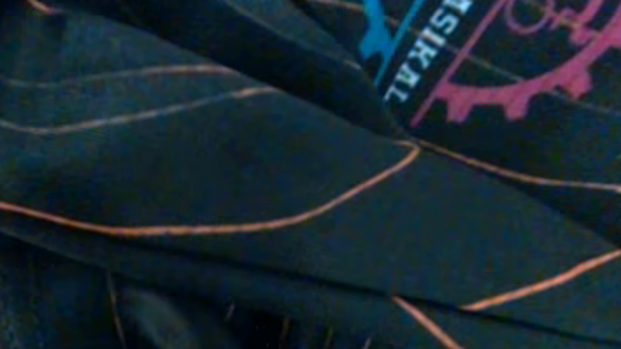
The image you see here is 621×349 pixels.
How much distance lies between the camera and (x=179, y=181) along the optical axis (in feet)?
0.274

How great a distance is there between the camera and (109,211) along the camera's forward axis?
81 mm

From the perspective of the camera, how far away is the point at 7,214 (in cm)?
7.8

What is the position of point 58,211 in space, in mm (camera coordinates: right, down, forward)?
(-37, 5, 79)

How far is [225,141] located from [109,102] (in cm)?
1.8

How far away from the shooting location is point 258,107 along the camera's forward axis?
8.5 centimetres

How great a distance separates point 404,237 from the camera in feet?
0.298

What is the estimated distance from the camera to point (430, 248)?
9.2 cm

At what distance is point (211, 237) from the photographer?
8.4 cm

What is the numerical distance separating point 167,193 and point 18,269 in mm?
26

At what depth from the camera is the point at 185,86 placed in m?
0.083

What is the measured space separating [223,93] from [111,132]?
1.7cm

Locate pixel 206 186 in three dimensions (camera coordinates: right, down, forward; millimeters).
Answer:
(-16, 2, 84)

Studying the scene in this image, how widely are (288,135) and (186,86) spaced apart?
1.7cm

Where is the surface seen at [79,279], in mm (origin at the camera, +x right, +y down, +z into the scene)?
(-36, 16, 83)

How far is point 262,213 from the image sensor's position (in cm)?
8.6
